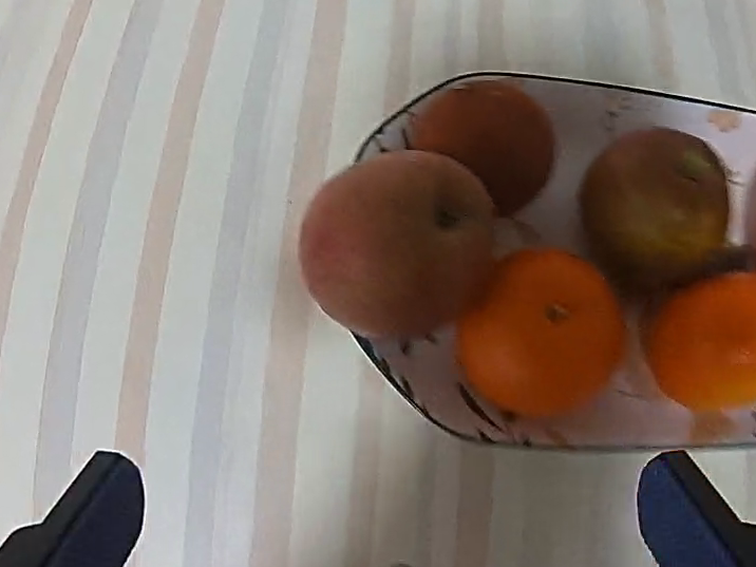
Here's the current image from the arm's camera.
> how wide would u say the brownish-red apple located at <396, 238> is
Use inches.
2.5 inches.
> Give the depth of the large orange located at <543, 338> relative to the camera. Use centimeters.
21.6 centimeters.
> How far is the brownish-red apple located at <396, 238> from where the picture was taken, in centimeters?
19.5 centimeters.
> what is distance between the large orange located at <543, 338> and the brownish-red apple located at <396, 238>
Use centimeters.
6.4 centimeters.
